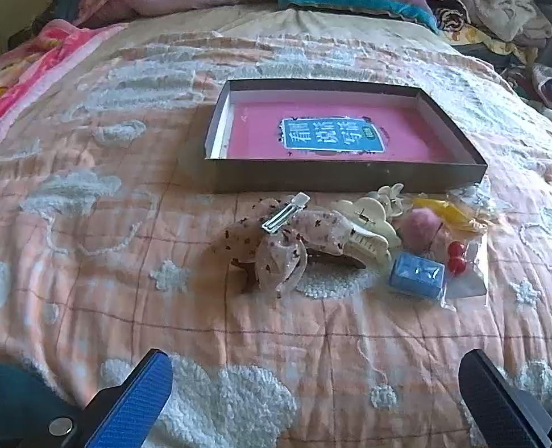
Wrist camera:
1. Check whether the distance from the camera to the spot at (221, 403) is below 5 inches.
No.
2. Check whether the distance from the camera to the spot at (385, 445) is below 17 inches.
Yes.
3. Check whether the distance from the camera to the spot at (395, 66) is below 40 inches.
Yes.
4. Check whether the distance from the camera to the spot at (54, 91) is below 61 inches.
Yes.
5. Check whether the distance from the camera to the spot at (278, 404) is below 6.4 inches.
No.
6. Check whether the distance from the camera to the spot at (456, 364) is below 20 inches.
Yes.
